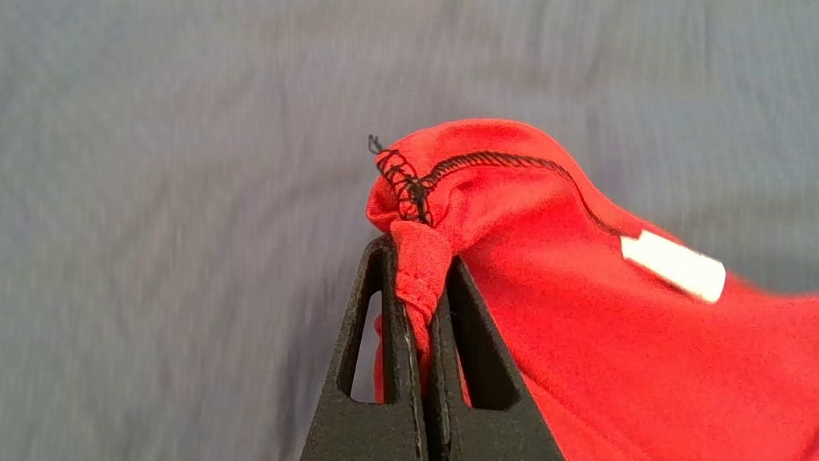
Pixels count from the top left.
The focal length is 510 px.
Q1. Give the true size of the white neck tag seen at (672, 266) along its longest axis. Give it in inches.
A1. It's 1.3 inches long.

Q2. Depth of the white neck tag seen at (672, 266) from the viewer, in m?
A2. The camera is 0.149 meters from the white neck tag seen at (672, 266).

